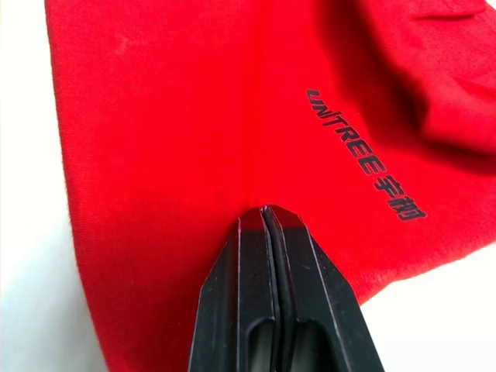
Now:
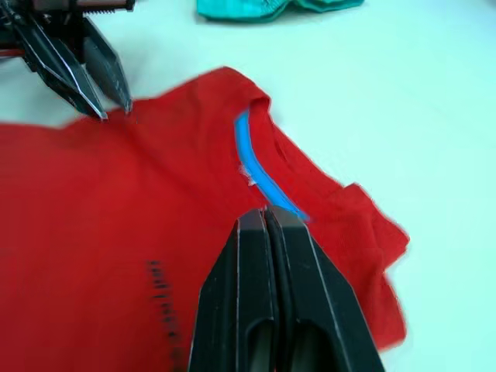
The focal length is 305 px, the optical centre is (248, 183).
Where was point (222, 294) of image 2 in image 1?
on the gripper
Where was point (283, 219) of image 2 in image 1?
on the gripper
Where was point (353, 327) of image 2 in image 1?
on the gripper
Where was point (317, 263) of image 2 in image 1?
on the gripper
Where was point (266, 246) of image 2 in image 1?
on the gripper
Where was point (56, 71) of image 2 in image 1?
out of view
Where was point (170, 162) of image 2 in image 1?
out of view
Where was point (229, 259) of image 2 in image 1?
on the gripper
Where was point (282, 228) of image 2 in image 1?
on the gripper
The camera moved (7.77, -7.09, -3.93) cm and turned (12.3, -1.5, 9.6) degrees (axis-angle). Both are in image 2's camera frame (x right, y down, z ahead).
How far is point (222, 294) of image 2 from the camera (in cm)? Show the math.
Same point in image 1: it moves with the camera, so can't triangulate
Depth ≈ 6.1 cm
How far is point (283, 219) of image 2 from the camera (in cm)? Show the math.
Same point in image 1: it moves with the camera, so can't triangulate
Depth ≈ 8.0 cm
